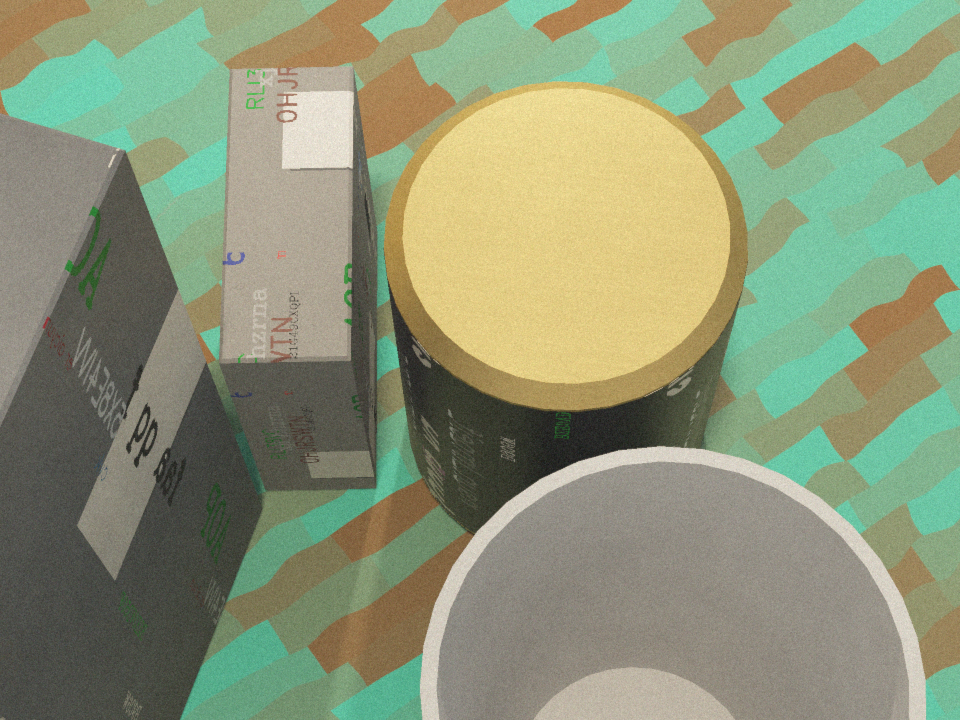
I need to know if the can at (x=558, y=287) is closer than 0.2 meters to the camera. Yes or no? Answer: no
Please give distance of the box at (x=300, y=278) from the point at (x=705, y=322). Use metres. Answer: 0.089 meters
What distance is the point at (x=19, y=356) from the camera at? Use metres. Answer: 0.298 meters
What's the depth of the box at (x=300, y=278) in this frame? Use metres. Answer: 0.415 meters
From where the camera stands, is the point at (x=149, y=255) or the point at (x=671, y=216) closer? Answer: the point at (x=149, y=255)
